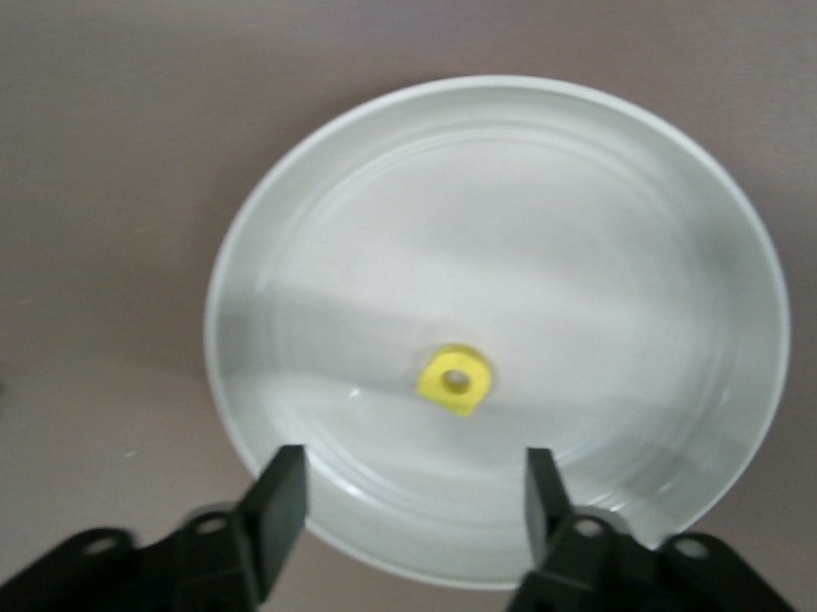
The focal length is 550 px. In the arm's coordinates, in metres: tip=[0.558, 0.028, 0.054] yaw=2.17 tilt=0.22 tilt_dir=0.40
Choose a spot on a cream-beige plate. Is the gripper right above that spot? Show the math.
Cream-beige plate: pixel (678, 231)
Spot straight below the gripper: (430, 393)
Error right in the image ≈ 0.084 m
Error up in the image ≈ 0.063 m
Image right, in the arm's axes = (cos(yaw), sin(yaw)) = (cos(2.17), sin(2.17)) = (-0.564, 0.826)
Image up, in the arm's axes = (-sin(yaw), cos(yaw)) = (-0.826, -0.564)
Move = error right * image right + error up * image up = 0.084 * (-0.564, 0.826) + 0.063 * (-0.826, -0.564) = (-0.099, 0.034) m
New position = tip + move = (0.558, 0.028) + (-0.099, 0.034) = (0.459, 0.062) m
Length of the move = sqrt((-0.099)^2 + 0.034^2) = 0.105 m
Lined up (within 0.02 m)? 0.105 >= 0.02, so no
